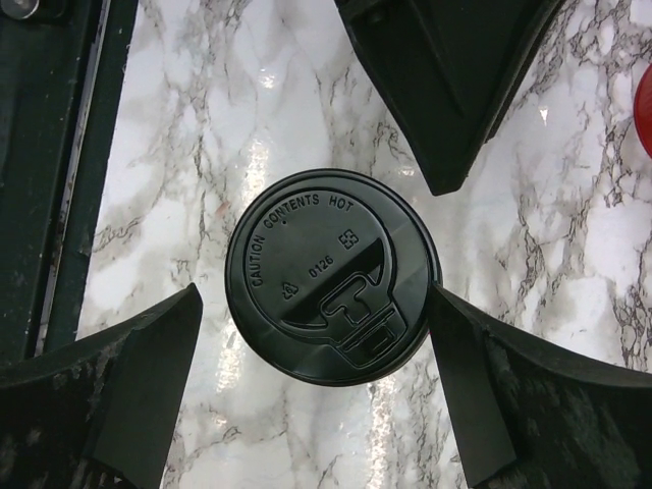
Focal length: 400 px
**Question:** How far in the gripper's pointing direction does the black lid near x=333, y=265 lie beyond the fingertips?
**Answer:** 0.9 centimeters.

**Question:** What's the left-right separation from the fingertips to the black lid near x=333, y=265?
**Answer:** Right 0.8 centimeters.

